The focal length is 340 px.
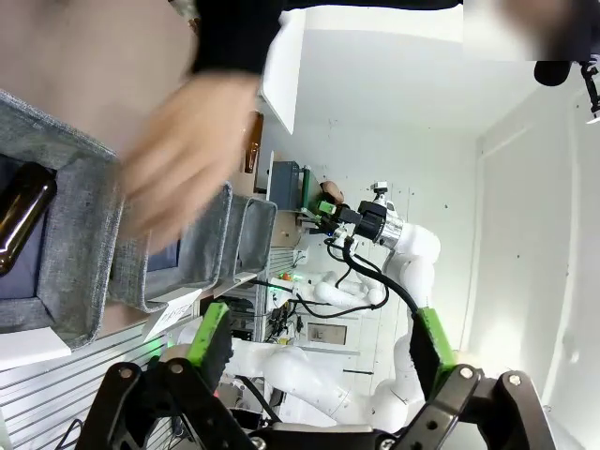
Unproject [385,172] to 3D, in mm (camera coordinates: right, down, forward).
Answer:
(997, -661, 3830)

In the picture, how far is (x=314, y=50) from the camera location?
7.575 ft

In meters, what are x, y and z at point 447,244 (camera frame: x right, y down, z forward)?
(1.705, 0.165, 3.675)

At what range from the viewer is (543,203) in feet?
6.934

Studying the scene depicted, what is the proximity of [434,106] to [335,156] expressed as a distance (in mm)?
1375

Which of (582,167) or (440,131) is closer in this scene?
(582,167)

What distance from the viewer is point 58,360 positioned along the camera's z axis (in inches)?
19.57

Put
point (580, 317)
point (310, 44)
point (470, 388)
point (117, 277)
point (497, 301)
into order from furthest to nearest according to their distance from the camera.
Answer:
point (497, 301) → point (310, 44) → point (580, 317) → point (117, 277) → point (470, 388)

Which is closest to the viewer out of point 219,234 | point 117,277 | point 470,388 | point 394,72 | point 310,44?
point 470,388

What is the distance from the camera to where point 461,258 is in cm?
362.9

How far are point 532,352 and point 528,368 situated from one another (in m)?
0.140

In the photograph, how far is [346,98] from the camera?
3150 mm

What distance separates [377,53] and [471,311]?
2.908 metres

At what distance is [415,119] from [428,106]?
39.8cm

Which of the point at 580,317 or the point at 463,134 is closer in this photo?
the point at 580,317

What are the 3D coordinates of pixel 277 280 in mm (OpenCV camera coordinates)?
(-139, 322, 2137)

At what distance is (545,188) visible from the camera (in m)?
2.089

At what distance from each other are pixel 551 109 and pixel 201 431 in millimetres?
2809

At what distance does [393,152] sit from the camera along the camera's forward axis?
3.799 meters

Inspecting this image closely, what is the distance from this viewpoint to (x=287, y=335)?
2543mm

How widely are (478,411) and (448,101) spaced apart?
324.8cm

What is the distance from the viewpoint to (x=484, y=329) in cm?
302.9

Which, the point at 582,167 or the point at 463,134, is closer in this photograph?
the point at 582,167
